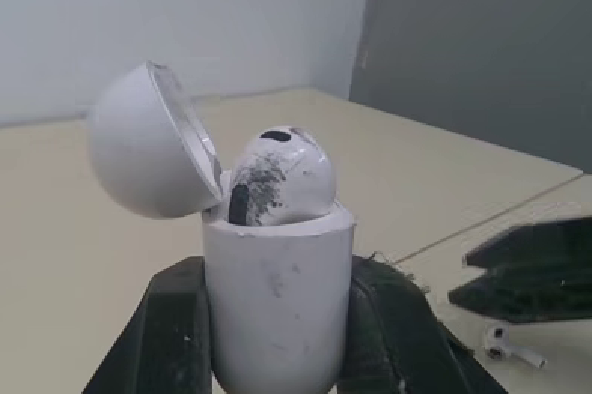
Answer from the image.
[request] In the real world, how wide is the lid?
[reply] I'd put it at 15 mm.
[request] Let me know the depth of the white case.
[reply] 73 mm from the camera.
